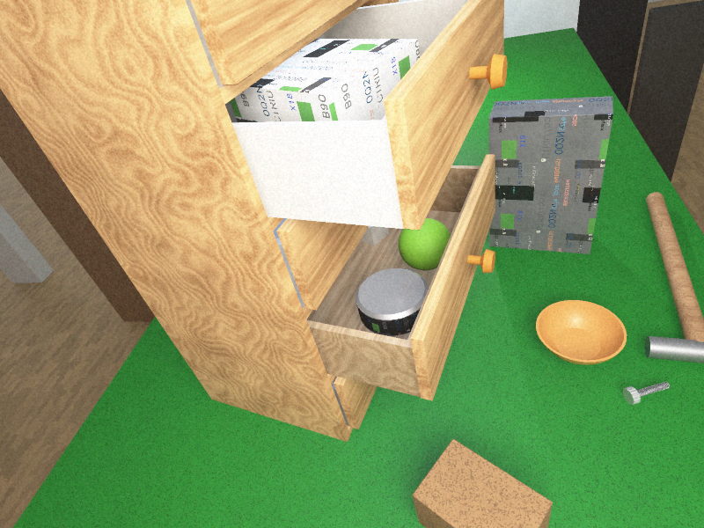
As seen in the photo, which lies farther from the camera: the box at x=548, y=171 or the spot at x=143, y=10?
The box at x=548, y=171 is further.
For this image, is the camera closer to the bowl at x=581, y=332 or not, when compared with the can at x=391, y=301?
Nope
Find which of the bolt at x=636, y=394 and the spot at x=242, y=15 lies farther from the camera.
The bolt at x=636, y=394 is the farther one.
Tell me the distance between the camera and the spot at x=688, y=239. Give it in centimetres.
Close to 70.5 cm.
I want to know how far the spot at x=499, y=188 is from the camera. Give it in centimetres.
Estimated at 70.5 cm.
Could you estimate how far the spot at x=286, y=8 is from the camera (centimetres)?
Roughly 33.2 cm.
